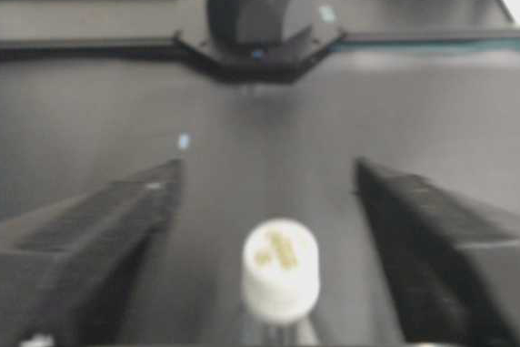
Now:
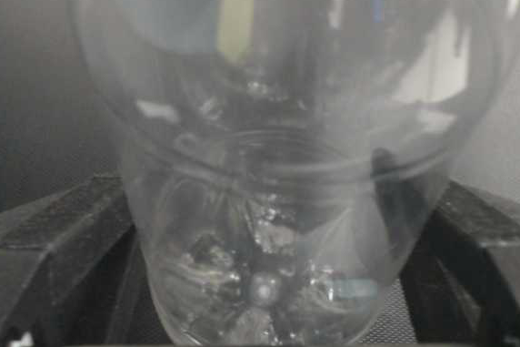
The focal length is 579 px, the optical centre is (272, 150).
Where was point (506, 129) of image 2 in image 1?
out of view
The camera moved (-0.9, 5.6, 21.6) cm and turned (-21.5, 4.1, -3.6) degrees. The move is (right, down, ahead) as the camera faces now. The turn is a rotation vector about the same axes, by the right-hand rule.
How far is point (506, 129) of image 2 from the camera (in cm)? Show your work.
Same point in image 1: out of view, so can't triangulate
Depth ≈ 17.4 cm
